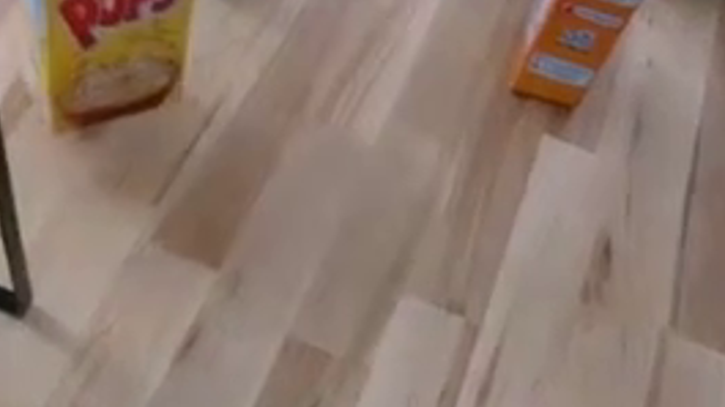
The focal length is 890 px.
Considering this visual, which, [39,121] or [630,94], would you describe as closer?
[39,121]

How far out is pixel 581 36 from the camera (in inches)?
20.59

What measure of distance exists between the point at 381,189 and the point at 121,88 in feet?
0.489

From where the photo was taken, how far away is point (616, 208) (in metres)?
0.525

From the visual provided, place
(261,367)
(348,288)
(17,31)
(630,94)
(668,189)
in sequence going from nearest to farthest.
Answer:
(261,367) → (348,288) → (17,31) → (668,189) → (630,94)

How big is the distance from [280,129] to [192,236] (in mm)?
90

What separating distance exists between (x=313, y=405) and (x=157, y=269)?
10.4 cm

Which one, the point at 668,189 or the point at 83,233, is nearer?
the point at 83,233

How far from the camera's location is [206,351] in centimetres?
41.3

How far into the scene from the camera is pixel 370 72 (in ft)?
1.801

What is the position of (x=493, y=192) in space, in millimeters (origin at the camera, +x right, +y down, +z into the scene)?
(72, -5, 512)

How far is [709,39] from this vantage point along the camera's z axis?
63.6cm

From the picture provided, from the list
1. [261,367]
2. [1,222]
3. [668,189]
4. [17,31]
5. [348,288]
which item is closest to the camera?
[1,222]

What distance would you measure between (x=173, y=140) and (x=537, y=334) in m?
0.219

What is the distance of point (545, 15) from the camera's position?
52.2 centimetres

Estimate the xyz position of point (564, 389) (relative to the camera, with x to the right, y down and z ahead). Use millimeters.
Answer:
(100, 93, 444)

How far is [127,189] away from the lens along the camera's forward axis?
45.9 centimetres

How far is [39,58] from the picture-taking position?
41.1cm

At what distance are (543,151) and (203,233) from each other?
210 millimetres

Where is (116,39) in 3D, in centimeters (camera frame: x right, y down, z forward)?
(-11.7, -7.7, 42.0)

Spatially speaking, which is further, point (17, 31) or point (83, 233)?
point (17, 31)

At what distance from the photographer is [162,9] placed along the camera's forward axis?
42.3 centimetres

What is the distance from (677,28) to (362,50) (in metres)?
0.224
